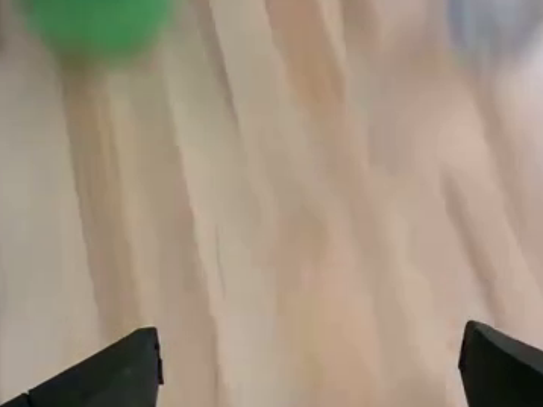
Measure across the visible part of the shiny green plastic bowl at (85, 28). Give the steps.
Actual span ≈ 8.8 cm
Opposite edges: (34, 28), (160, 28)
Span in pixels = 160 - 34 = 126 px
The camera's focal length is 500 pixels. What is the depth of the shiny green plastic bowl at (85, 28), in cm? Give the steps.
Depth = focal length × actual span / span in pixels = 500 × 8.8 / 126 = 34.9 cm
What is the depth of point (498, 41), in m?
0.40
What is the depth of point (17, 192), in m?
0.35
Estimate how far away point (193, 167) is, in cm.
35.7
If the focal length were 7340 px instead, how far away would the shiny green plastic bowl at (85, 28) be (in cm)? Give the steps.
Depth = focal length × actual span / span in pixels = 7340 × 8.8 / 126 = 512.6 cm
